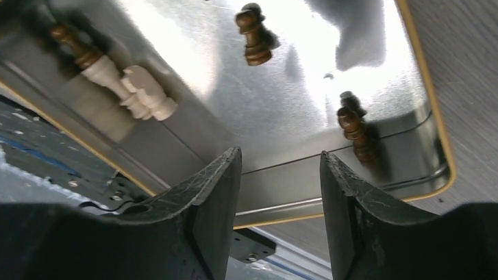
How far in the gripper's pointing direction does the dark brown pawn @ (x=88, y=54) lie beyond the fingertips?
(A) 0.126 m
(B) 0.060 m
B
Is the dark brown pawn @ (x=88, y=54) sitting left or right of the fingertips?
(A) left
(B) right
A
